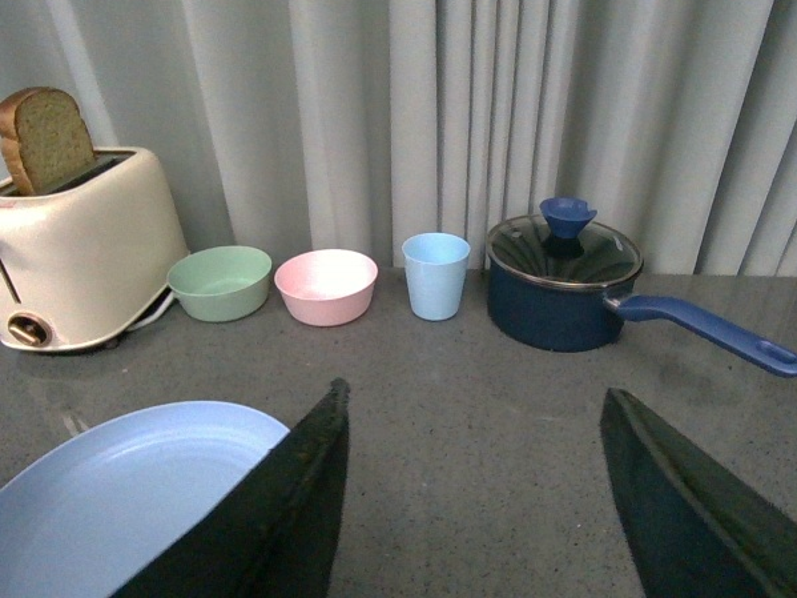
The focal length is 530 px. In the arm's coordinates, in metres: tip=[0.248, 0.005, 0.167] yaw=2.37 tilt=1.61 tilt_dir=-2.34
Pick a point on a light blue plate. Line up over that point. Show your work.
Light blue plate: at (101, 504)
Where the gripper would land: below the image
Offset right in the image: about -0.248 m
Offset up in the image: about 0.180 m
Image right, in the arm's axes = (cos(yaw), sin(yaw)) = (cos(2.37), sin(2.37)) = (-0.717, 0.697)
Image up, in the arm's axes = (-sin(yaw), cos(yaw)) = (-0.697, -0.717)
Move = offset right * image right + offset up * image up = -0.248 * (-0.717, 0.697) + 0.180 * (-0.697, -0.717) = (0.052, -0.302) m
Goal = tip + move = (0.248, 0.005) + (0.052, -0.302) = (0.300, -0.297) m
Length of the move = sqrt(0.052^2 + (-0.302)^2) = 0.306 m
Lined up before the move (within 0.02 m)? 0.306 >= 0.02, so no
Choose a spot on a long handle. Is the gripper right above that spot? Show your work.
Long handle: at (776, 358)
Where the gripper would land: below the image
Offset right in the image: about 0.257 m
Offset up in the image: about 0.256 m
Image right, in the arm's axes = (cos(yaw), sin(yaw)) = (cos(2.37), sin(2.37)) = (-0.717, 0.697)
Image up, in the arm's axes = (-sin(yaw), cos(yaw)) = (-0.697, -0.717)
Move = offset right * image right + offset up * image up = 0.257 * (-0.717, 0.697) + 0.256 * (-0.697, -0.717) = (-0.363, -0.004) m
Goal = tip + move = (0.248, 0.005) + (-0.363, -0.004) = (-0.115, 0.001) m
Length of the move = sqrt((-0.363)^2 + (-0.004)^2) = 0.363 m
Lined up (within 0.02 m)? 0.363 >= 0.02, so no
